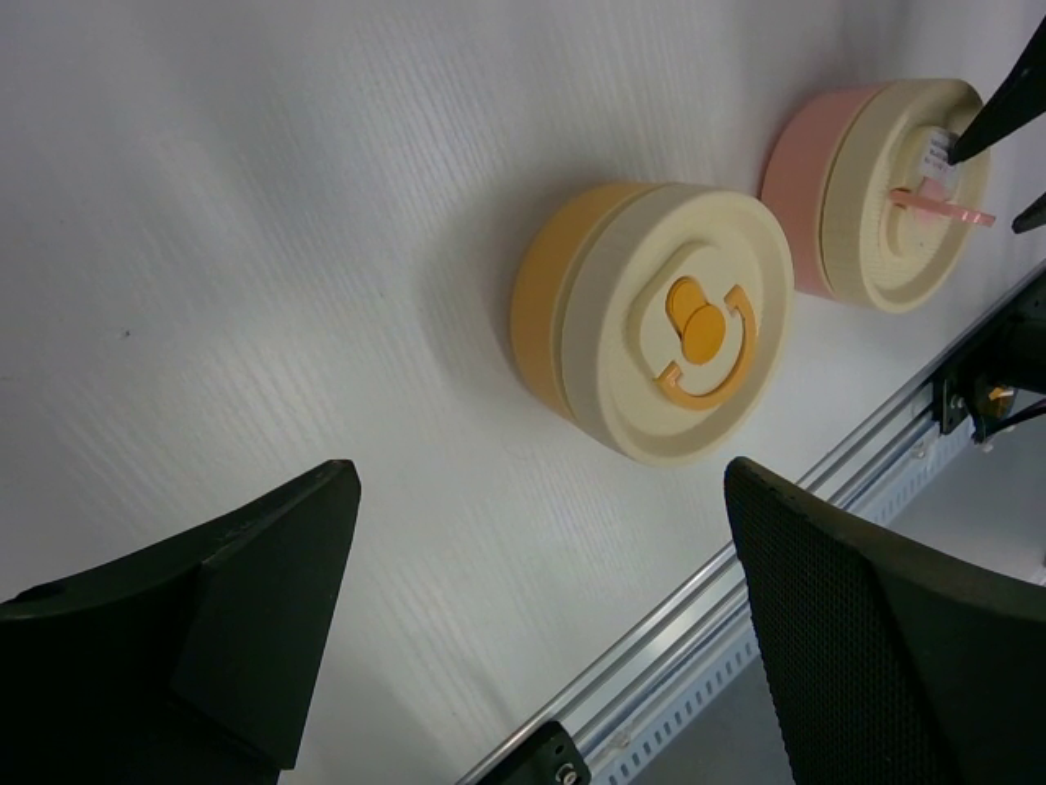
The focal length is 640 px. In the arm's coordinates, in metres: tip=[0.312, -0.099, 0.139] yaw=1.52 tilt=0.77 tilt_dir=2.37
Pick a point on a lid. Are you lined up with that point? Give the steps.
Lid: at (680, 295)
Where the gripper would land if lowered straight down: (366, 359)
Error right in the picture: about 0.103 m
Error up in the picture: about 0.024 m
Picture right, in the arm's axes = (cos(yaw), sin(yaw)) = (cos(1.52), sin(1.52)) = (0.051, 0.999)
Picture up, in the arm's axes = (-sin(yaw), cos(yaw)) = (-0.999, 0.051)
Move = error right * picture right + error up * picture up = 0.103 * (0.051, 0.999) + 0.024 * (-0.999, 0.051) = (-0.019, 0.104) m
Goal = tip + move = (0.312, -0.099) + (-0.019, 0.104) = (0.293, 0.005) m
Distance to move = sqrt((-0.019)^2 + 0.104^2) = 0.106 m
Lined up (within 0.02 m)? 0.106 >= 0.02, so no
